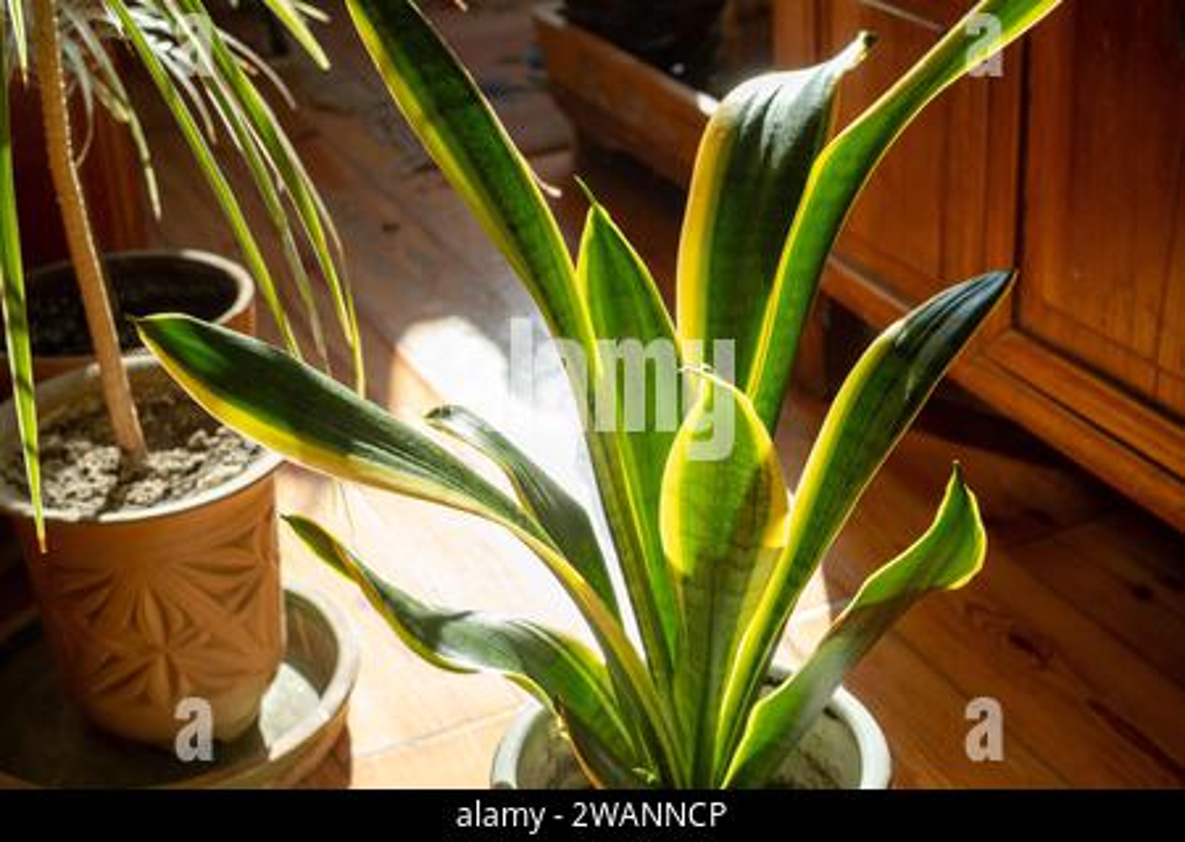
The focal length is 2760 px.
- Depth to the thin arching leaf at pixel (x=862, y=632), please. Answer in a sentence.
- Relative to the camera, the thin arching leaf at pixel (x=862, y=632) sits at a depth of 1.182 metres.
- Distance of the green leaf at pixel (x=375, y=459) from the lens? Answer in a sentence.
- The distance between the lens and the green leaf at pixel (x=375, y=459) is 1.178 metres.
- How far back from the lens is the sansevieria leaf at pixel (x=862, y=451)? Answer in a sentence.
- Measured from the camera, the sansevieria leaf at pixel (x=862, y=451) is 1.181 metres away.
